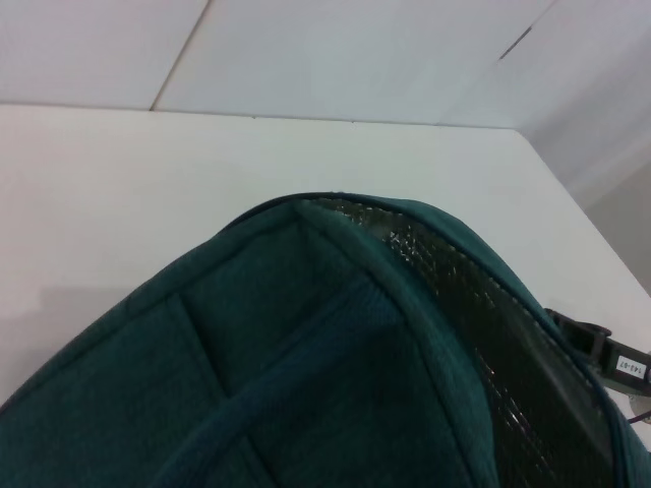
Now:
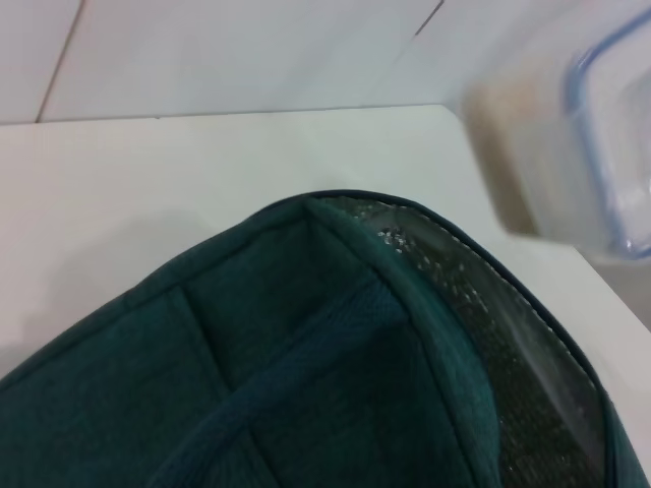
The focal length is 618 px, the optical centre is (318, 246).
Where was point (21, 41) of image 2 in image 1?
[151, 34]
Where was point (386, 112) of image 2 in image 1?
[461, 131]
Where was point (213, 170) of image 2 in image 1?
[299, 170]
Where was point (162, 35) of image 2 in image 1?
[271, 40]
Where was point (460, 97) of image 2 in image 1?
[534, 123]
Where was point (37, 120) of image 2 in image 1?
[151, 108]
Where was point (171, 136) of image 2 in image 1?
[264, 135]
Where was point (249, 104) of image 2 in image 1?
[336, 112]
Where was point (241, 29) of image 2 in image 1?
[341, 40]
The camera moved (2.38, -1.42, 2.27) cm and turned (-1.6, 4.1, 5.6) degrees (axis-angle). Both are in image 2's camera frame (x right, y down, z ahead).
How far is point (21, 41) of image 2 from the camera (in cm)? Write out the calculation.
Same point in image 1: (151, 34)
Lens distortion: small
Without the rotation = (151, 34) rotated by (1.6, -4.1, -5.6) degrees = (79, 29)
Shift in x = 79 - 21 = 58 px
Pixels from centre = 79 - 318 = -239 px
Depth = (focal length * move right - pixels from centre * move ahead) / shift = (618 * 2.38 - (-239) * 2.27) / 58 = (1470.84 - (-542.53)) / 58 = 2013.37 / 58 = 34.7 cm
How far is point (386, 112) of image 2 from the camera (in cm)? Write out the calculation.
Same point in image 1: (461, 131)
Lens distortion: small
Without the rotation = (461, 131) rotated by (1.6, -4.1, -5.6) degrees = (403, 104)
Shift in x = 403 - 386 = 17 px
Pixels from centre = 403 - 318 = 85 px
Depth = (focal length * move right - pixels from centre * move ahead) / shift = (618 * 2.38 - 85 * 2.27) / 17 = (1470.84 - 192.95) / 17 = 1277.89 / 17 = 75.2 cm
